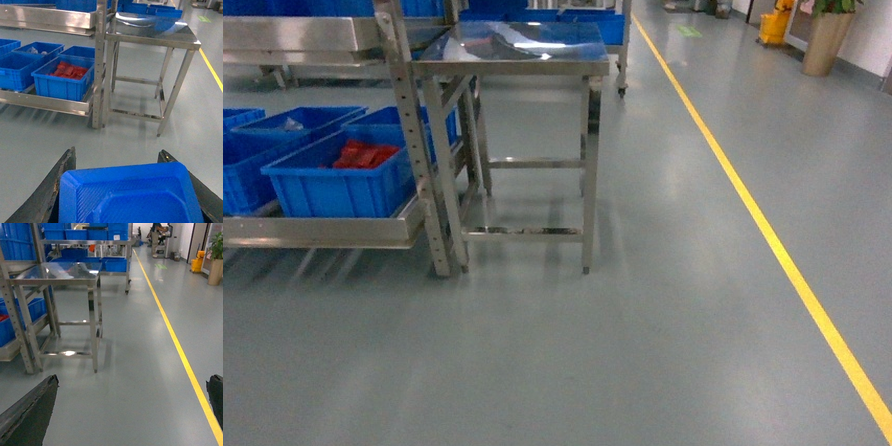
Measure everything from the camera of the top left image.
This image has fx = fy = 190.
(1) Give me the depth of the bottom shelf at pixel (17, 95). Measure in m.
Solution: 1.275
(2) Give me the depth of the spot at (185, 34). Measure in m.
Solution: 1.224
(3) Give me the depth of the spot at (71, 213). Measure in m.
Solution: 0.058
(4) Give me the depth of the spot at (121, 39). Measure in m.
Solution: 1.118
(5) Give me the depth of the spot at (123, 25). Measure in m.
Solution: 1.294
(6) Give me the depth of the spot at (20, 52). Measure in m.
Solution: 1.608
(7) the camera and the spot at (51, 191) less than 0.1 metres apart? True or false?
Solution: true
